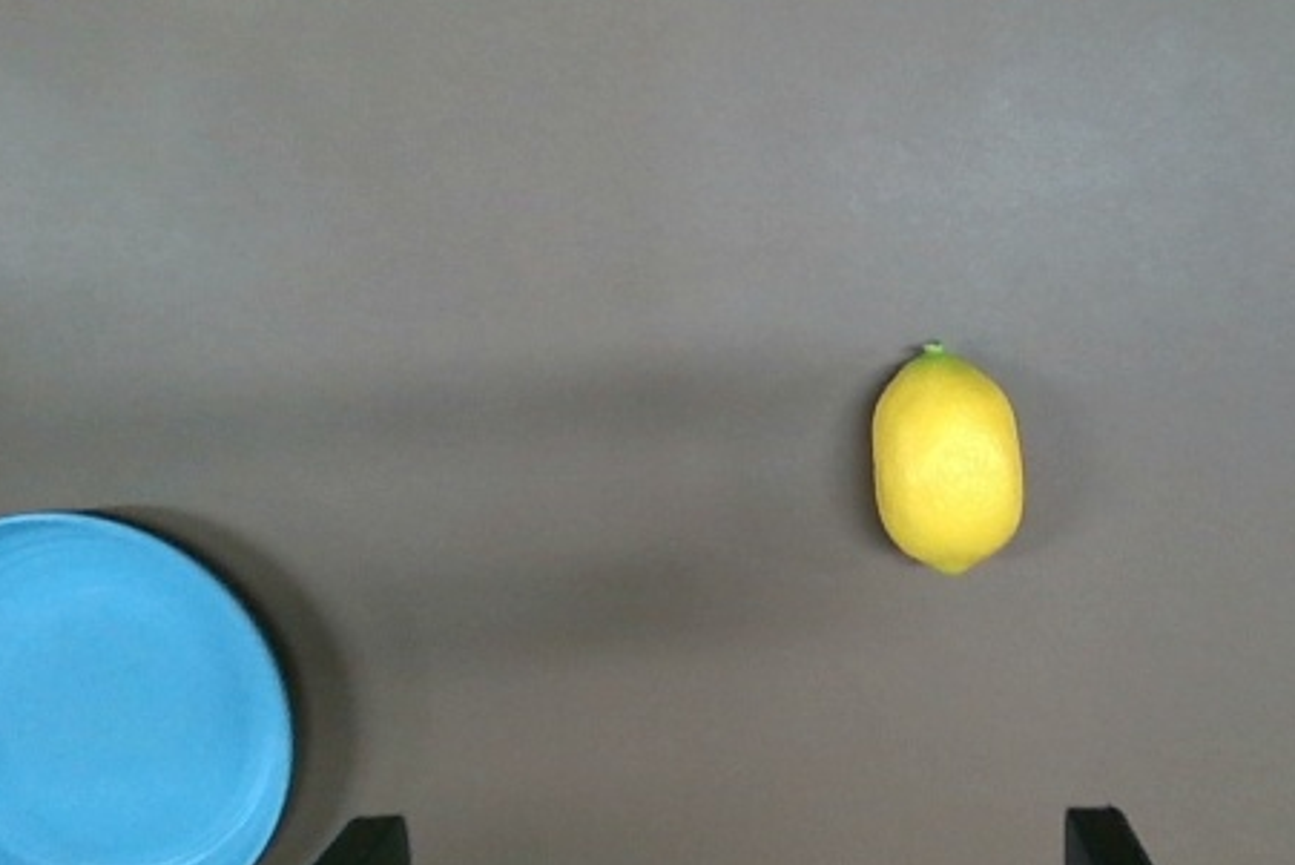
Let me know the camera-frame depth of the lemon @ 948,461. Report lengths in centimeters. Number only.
42.8

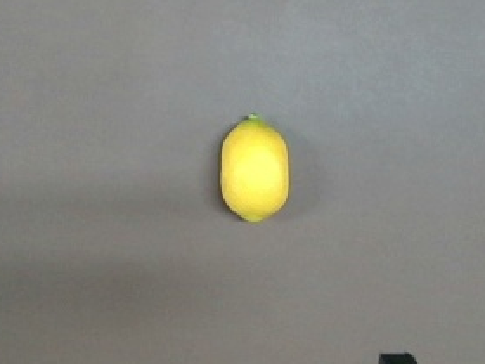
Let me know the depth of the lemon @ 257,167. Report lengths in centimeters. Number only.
55.9

